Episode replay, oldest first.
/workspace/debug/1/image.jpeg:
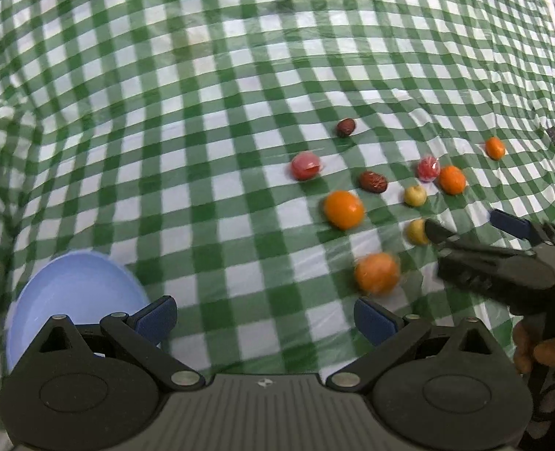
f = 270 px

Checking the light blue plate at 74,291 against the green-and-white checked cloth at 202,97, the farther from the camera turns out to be the green-and-white checked cloth.
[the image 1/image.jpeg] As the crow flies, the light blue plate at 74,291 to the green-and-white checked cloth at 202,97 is 31.9 cm.
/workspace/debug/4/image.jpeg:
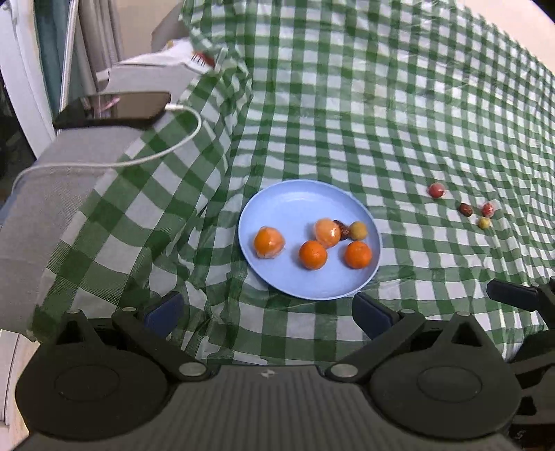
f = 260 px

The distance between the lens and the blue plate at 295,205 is 39.1 cm.
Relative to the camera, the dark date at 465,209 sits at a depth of 41.4 cm.
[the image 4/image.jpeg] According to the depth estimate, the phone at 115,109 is 25.4 cm from the camera.
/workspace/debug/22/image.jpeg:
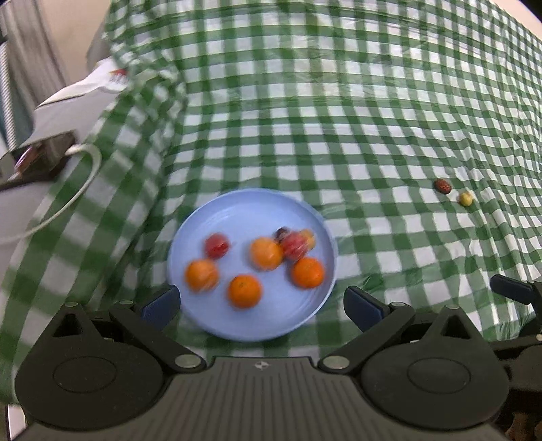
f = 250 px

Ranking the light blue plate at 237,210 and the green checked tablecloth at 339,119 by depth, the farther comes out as the green checked tablecloth.
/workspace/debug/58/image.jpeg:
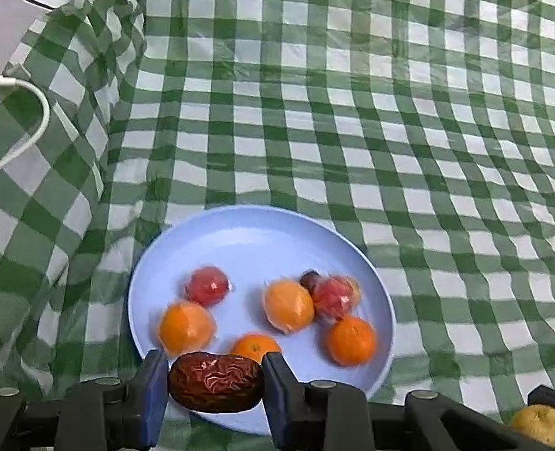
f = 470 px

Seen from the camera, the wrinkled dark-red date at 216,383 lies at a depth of 13.0 cm.
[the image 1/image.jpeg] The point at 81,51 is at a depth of 29.2 cm.
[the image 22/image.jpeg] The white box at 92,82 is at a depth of 31.3 cm.
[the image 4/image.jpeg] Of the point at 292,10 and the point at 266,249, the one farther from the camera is the point at 292,10.
